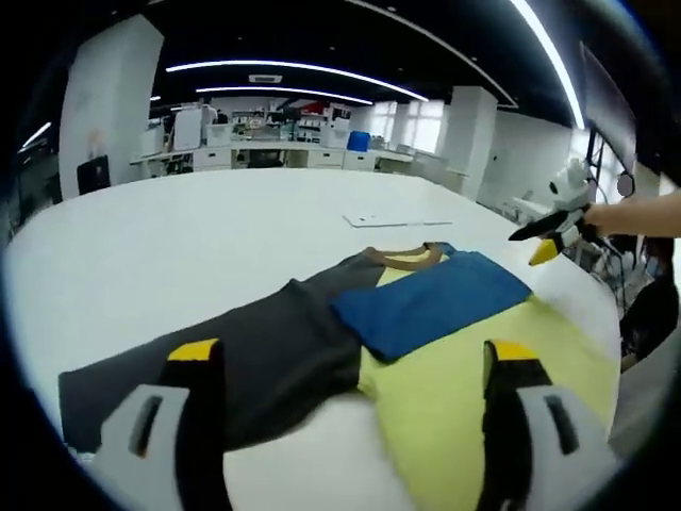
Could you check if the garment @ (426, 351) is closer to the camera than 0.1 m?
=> no
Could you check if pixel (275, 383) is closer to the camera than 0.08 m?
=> no
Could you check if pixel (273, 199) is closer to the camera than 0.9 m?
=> yes
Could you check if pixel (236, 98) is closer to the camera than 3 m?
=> no
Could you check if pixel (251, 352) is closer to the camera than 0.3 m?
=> yes
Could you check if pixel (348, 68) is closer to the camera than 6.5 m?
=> yes
